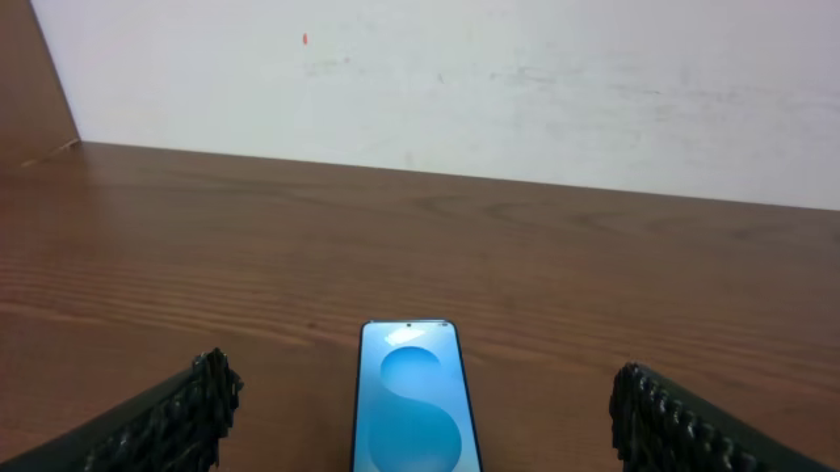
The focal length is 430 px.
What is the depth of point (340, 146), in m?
0.607
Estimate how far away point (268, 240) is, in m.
0.441
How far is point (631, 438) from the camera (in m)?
0.093
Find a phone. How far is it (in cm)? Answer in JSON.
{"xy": [415, 426], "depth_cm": 26.1}
